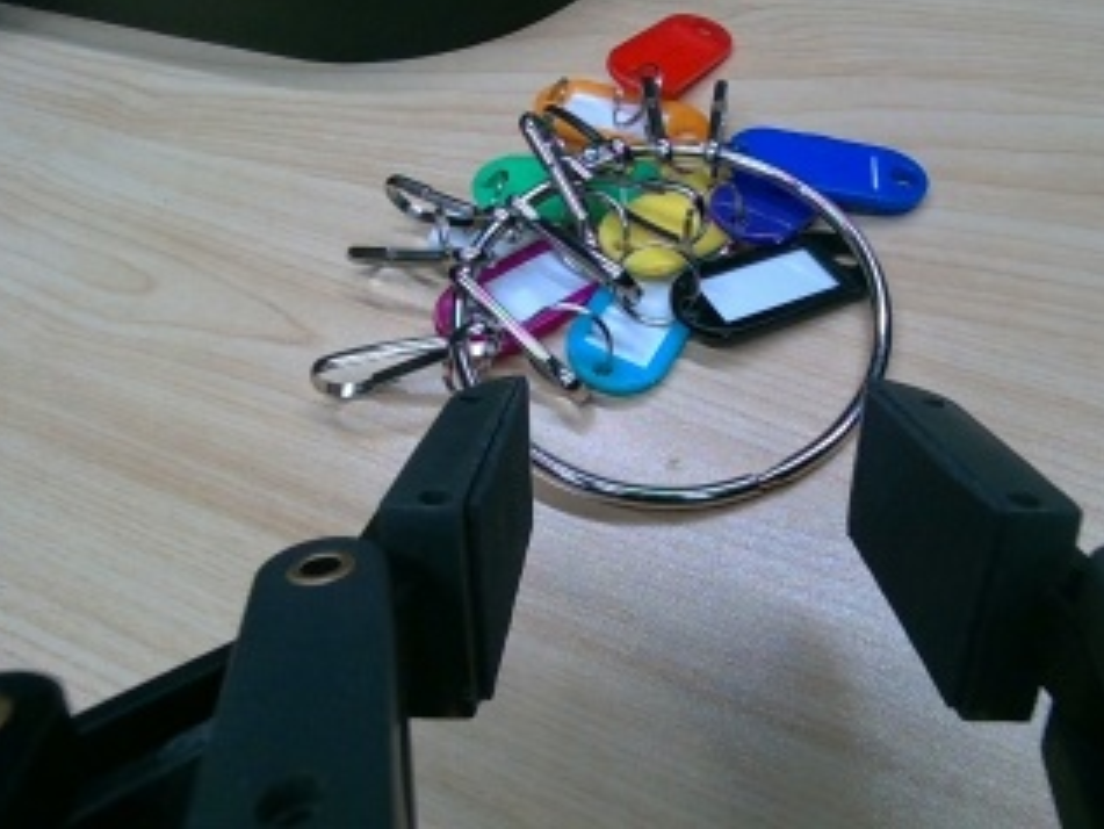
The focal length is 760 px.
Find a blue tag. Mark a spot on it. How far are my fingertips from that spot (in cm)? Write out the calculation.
Where the fingertips would meet: pixel (692, 454), depth ≈ 11.2 cm
Blue tag: pixel (865, 175), depth ≈ 17.5 cm
Forward = object depth - fingertip depth = 17.5 - 11.2 = 6.3 cm
Right of the fingertips ≈ 4.5 cm
Down from the fingertips ≈ -6.1 cm
Total distance = sqrt(forward^2 + right^2 + down^2) = sqrt(6.3^2 + 4.5^2 + (-6.1)^2) = 9.9 cm
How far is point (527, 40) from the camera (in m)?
0.230
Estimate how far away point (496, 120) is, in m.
0.207
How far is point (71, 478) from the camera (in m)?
0.149
